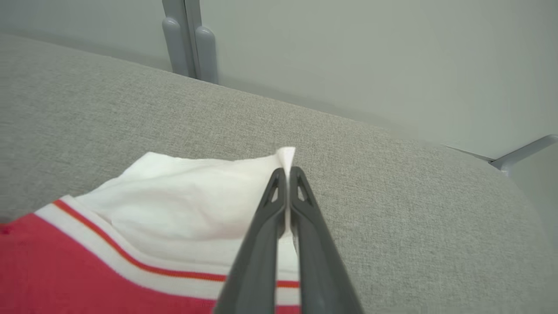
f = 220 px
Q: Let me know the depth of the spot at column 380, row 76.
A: 47.7 cm
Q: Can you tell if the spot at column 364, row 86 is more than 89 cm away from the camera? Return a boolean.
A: false
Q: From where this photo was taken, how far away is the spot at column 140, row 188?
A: 14.4 cm
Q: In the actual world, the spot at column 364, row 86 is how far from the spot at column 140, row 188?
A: 50.5 cm
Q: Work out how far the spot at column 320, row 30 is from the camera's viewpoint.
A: 40.8 cm
